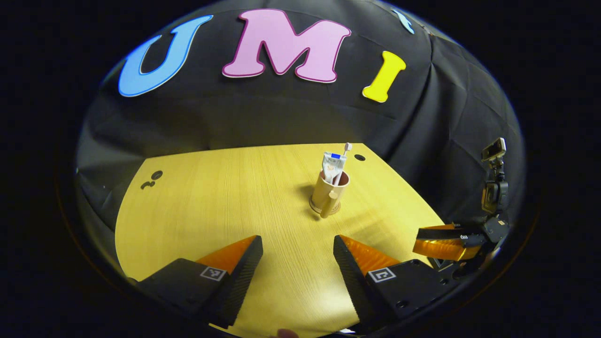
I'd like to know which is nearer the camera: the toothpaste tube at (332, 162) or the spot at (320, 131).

toothpaste tube at (332, 162)

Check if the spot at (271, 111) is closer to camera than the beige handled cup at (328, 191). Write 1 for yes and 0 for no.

0

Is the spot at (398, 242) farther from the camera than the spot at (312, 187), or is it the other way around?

spot at (312, 187)

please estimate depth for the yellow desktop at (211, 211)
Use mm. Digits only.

314

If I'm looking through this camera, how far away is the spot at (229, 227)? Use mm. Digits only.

292

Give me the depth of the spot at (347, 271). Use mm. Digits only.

87

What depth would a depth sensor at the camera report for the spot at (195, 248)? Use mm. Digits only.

225

